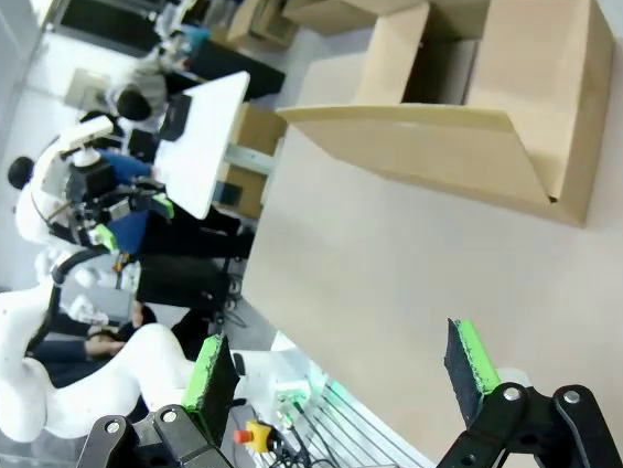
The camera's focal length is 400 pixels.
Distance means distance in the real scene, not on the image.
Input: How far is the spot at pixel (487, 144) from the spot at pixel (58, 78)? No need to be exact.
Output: about 6820 millimeters
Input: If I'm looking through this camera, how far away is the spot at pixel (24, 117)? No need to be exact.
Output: about 5101 millimeters
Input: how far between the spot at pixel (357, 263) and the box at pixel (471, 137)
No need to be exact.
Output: about 385 millimeters
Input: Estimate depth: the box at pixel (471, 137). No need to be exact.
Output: about 314 millimeters
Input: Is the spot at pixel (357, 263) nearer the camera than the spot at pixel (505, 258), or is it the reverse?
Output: the spot at pixel (505, 258)
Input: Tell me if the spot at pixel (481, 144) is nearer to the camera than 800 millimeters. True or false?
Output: true
